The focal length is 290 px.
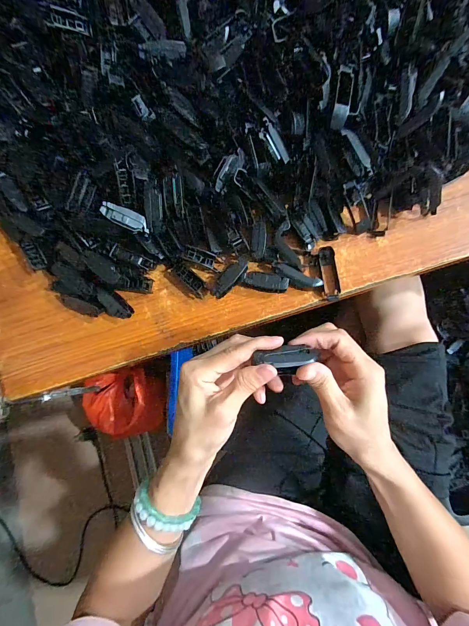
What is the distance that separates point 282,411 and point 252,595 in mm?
227

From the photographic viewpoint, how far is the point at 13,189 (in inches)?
12.75

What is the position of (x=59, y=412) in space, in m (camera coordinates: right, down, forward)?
(-0.568, 0.322, 0.944)

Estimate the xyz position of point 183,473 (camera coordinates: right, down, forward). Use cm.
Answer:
(-4.2, 13.0, 23.6)

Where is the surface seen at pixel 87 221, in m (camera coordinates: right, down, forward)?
(-0.152, -0.094, 0.302)

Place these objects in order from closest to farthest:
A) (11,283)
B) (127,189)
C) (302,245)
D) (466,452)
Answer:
1. (127,189)
2. (302,245)
3. (11,283)
4. (466,452)

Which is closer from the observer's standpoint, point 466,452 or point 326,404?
point 326,404

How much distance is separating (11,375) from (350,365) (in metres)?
0.365

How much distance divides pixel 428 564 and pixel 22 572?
1.171 metres

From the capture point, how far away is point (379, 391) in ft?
0.748

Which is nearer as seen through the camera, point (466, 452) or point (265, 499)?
point (265, 499)

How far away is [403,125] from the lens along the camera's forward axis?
28.8 cm

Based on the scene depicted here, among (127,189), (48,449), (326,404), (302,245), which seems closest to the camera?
(326,404)

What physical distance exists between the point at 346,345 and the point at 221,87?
27.4 cm

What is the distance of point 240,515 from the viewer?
14.21 inches

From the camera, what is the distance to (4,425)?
3.006 feet

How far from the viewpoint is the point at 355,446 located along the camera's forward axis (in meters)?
0.228

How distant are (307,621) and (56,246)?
0.403 meters

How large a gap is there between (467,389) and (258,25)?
734 mm

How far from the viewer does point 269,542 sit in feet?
1.082

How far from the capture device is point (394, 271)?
307 mm

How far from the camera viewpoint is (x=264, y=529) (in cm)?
34.0
